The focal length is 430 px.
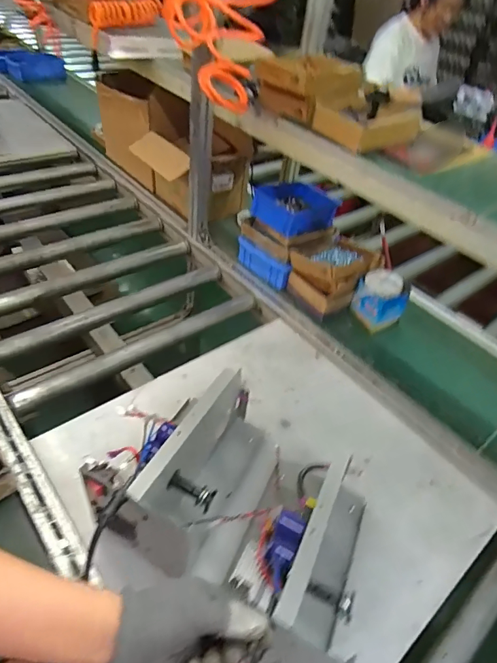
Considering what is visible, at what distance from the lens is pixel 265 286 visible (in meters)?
1.133

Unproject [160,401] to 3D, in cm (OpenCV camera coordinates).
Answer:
(-16.9, 13.4, 83.2)

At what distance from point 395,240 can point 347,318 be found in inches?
20.85

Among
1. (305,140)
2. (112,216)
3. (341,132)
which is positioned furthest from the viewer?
(112,216)

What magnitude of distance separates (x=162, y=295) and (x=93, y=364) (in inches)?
11.37

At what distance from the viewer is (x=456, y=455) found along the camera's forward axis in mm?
810

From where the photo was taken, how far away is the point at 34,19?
1456mm

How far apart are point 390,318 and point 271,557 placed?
67.6cm

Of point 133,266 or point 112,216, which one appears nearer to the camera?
point 133,266

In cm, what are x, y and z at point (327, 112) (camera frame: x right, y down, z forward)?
(15.4, -42.6, 84.1)

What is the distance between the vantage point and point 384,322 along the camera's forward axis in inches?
40.53

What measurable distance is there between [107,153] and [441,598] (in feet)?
5.424

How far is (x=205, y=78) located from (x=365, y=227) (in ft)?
4.258

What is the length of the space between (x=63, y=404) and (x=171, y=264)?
54.8cm

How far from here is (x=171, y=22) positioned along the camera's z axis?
87.4 cm

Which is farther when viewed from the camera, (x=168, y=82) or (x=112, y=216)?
(x=112, y=216)

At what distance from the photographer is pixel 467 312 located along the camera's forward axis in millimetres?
1270

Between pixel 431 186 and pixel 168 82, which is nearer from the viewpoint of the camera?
pixel 431 186

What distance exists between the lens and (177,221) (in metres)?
1.354

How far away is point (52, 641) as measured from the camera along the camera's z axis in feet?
1.050

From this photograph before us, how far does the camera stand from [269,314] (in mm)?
1125

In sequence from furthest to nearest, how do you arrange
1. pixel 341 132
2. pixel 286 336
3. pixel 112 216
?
pixel 112 216
pixel 286 336
pixel 341 132

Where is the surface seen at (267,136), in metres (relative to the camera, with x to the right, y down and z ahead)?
(0.040, -0.416, 0.923)
